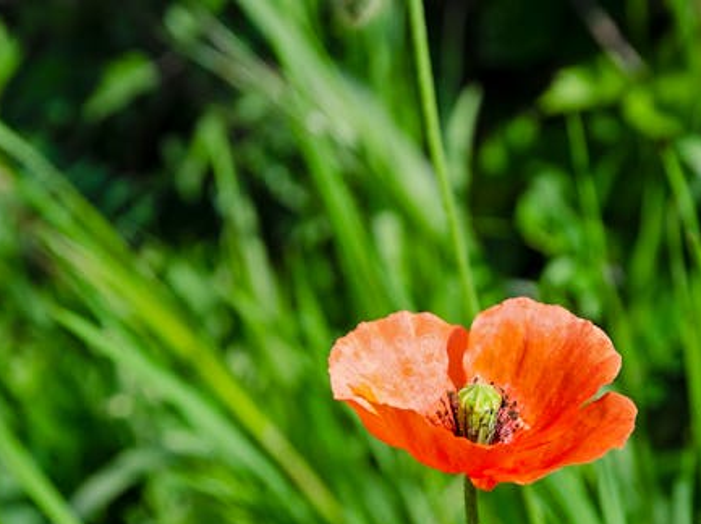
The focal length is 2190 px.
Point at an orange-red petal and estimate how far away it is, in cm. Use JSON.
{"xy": [560, 443], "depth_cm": 37.1}
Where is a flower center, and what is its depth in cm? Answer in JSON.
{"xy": [480, 413], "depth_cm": 38.9}
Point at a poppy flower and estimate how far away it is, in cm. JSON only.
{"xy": [484, 388], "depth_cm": 38.6}
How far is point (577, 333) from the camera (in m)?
0.397
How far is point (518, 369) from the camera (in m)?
0.406
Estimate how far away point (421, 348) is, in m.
0.405
